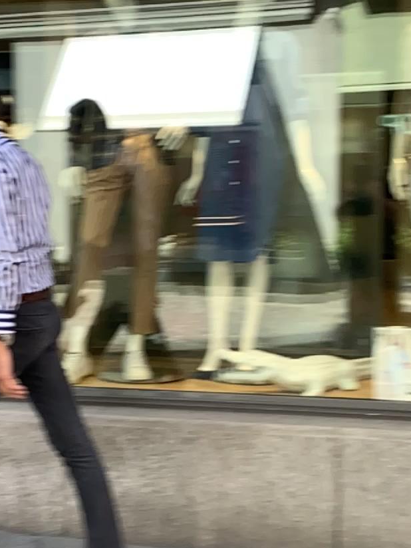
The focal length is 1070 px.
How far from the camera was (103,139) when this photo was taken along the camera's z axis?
4.76m

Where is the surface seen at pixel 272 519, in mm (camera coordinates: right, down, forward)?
(255, 940, 4161)

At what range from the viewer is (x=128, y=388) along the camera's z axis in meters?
4.41

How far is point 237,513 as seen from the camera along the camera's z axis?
4182 mm

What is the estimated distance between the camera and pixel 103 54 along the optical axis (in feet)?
16.0

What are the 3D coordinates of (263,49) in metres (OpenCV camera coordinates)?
(0.24, -0.96, 4.60)

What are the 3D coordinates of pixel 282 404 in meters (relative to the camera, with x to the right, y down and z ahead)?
(0.30, 0.51, 4.24)

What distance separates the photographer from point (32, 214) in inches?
133

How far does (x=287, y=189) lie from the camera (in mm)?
4760

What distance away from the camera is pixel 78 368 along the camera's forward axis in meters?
4.76

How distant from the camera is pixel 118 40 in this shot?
4832mm

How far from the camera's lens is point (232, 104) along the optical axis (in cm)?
470
